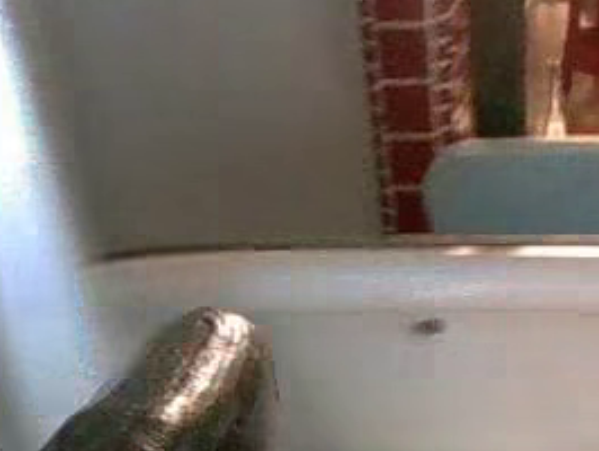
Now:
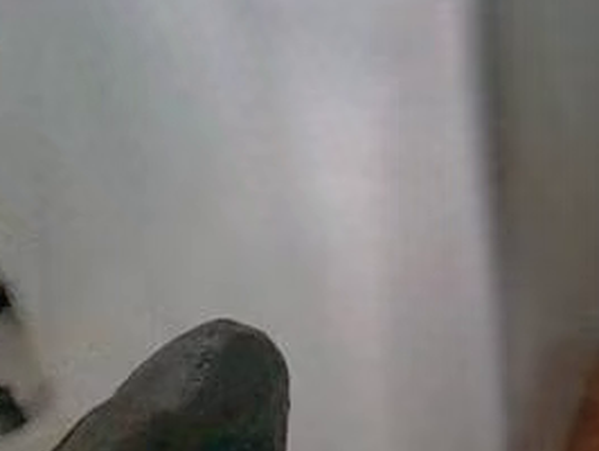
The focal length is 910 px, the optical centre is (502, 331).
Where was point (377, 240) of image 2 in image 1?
out of view
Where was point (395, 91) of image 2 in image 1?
out of view
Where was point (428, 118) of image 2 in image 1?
out of view
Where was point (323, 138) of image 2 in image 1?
out of view
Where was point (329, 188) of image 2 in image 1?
out of view
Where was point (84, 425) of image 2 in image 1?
on the gripper
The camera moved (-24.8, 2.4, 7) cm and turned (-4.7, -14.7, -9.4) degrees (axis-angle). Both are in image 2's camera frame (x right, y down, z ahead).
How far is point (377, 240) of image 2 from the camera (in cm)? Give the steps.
Match in image 1: out of view, so can't triangulate
Depth by eye ≈ 61.1 cm
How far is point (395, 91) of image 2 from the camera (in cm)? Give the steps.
Match in image 1: out of view, so can't triangulate
Depth by eye ≈ 54.1 cm
